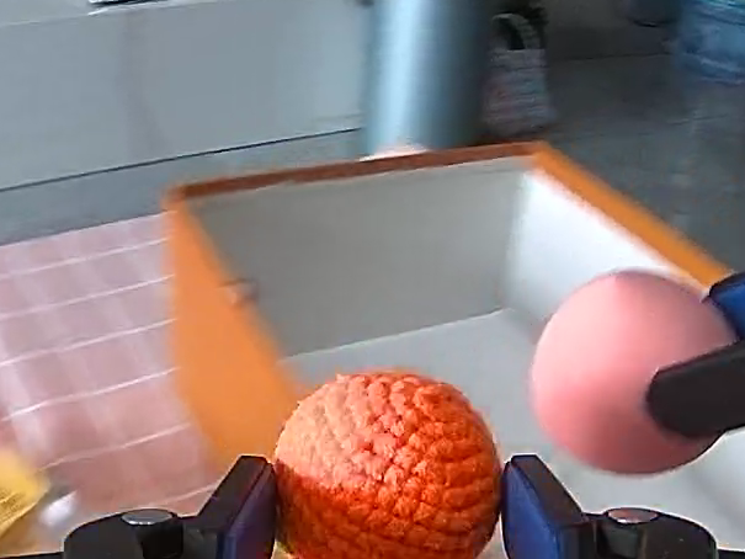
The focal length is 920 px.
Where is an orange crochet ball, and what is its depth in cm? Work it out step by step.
Pixel: (390, 480)
Endpoints: (277, 480), (500, 480)
Apparent size = 500 − 277 = 223 px
Physical size ≈ 3.3 cm
Distance from the camera = focal length × physical size ÷ apparent size = 920 × 3.3 ÷ 223 = 13.6 cm
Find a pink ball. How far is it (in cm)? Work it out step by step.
Pixel: (629, 324)
Endpoints: (607, 471), (650, 273)
Apparent size = √((650 − 607)² + (471 − 273)²) = 203 px
Physical size ≈ 4.7 cm
Distance from the camera = focal length × physical size ÷ apparent size = 920 × 4.7 ÷ 203 = 21.3 cm
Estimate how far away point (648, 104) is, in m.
2.18
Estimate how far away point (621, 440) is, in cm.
20.1
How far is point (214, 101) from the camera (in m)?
1.64
